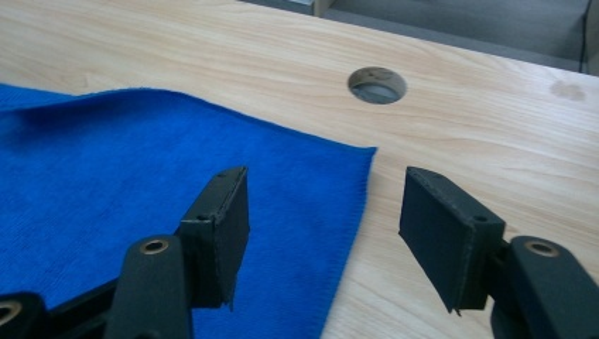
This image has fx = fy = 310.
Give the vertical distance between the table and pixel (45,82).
0.0cm
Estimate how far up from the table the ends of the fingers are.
7.6cm
